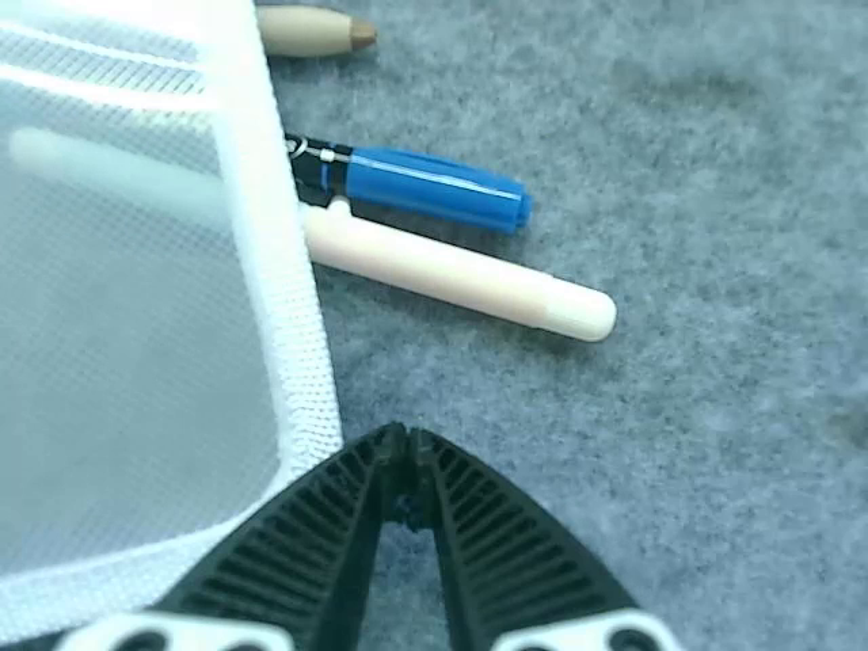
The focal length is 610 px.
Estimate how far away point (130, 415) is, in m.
0.126
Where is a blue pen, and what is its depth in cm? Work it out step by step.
Pixel: (422, 183)
Endpoints: (292, 162), (531, 205)
Size in pixels = √((531 − 292)² + (205 − 162)²) = 243 px
Real size ≈ 5.3 cm
Distance from the camera = focal length × real size ÷ size in pixels = 610 × 5.3 ÷ 243 = 13.3 cm
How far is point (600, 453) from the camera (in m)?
0.134
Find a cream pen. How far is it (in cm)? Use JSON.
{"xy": [461, 278], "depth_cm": 13.1}
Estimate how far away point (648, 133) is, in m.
0.144
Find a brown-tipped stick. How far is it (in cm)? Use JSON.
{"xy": [313, 27], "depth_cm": 14.1}
